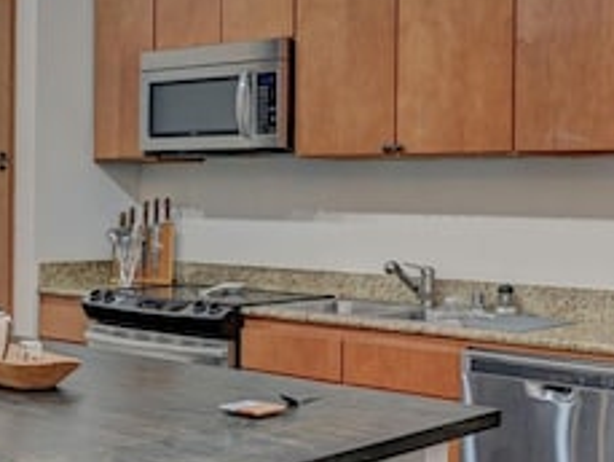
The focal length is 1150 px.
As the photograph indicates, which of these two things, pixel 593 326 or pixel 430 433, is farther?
pixel 593 326

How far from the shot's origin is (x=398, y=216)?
4412 millimetres

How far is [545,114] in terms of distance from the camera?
3.68 metres

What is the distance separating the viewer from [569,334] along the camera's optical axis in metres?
3.42

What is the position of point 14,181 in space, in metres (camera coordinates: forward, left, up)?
(4.64, 1.20, 0.20)

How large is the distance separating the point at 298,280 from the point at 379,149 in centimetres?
84

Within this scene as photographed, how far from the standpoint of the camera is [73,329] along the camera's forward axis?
4526 millimetres

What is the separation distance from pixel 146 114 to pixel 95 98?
1.13 ft

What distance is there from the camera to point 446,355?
3500mm

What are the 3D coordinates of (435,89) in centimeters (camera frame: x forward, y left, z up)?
(392, -42, 47)

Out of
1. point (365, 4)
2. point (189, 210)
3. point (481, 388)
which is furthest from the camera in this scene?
point (189, 210)

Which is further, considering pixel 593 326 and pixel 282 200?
pixel 282 200

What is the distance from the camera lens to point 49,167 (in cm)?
466

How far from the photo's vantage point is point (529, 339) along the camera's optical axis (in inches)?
132

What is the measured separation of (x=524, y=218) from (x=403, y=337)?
2.46ft

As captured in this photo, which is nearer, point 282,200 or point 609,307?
point 609,307

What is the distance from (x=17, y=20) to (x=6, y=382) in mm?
2554

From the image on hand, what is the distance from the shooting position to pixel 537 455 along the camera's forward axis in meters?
3.31

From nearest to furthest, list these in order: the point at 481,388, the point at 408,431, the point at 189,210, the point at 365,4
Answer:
the point at 408,431
the point at 481,388
the point at 365,4
the point at 189,210

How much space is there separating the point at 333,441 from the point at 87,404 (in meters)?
0.57

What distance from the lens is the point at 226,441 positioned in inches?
77.8

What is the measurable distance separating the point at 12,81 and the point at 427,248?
181cm

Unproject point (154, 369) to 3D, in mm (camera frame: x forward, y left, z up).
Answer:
(2763, 370, -333)
